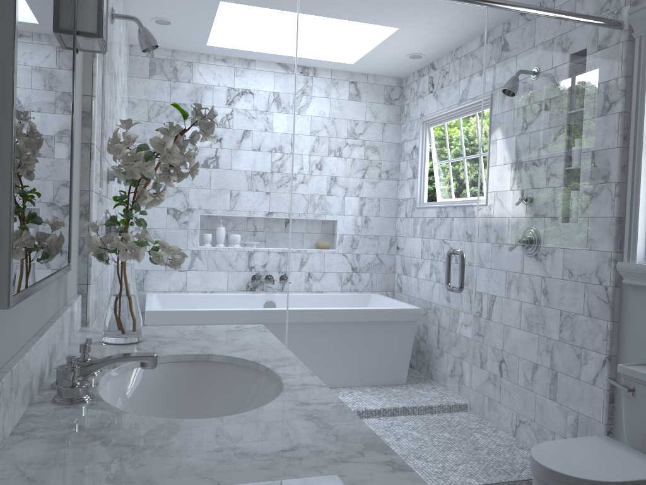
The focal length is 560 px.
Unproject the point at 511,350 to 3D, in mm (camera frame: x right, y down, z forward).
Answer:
(1708, 975, 5073)

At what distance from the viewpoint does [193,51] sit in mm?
6962

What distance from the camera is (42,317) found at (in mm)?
1309

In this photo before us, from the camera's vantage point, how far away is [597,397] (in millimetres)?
4861

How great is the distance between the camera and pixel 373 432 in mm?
1014

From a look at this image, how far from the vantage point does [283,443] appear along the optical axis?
0.95 metres

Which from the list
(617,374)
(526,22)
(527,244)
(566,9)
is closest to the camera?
(617,374)

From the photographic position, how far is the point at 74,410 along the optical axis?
3.51 ft

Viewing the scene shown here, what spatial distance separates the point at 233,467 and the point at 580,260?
5.04 metres

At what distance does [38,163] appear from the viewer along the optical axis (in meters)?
1.08

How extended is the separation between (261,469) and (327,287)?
5.28 meters

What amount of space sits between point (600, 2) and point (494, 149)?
3.31m

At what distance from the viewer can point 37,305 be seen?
1.25 meters

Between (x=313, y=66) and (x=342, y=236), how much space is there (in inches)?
91.3

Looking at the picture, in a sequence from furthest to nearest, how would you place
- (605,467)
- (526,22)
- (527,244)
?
1. (526,22)
2. (527,244)
3. (605,467)

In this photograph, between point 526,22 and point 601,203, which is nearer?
point 601,203

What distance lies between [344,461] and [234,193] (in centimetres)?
566

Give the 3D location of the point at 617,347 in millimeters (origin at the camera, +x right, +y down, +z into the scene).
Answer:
(1379, 491, 2616)

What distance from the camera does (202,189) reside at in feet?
20.9

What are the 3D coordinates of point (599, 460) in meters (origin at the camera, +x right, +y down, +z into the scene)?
(0.97, 0.76, 1.97)

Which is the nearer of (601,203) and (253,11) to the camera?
(601,203)

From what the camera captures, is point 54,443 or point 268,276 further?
point 268,276

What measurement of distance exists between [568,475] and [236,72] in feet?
20.2
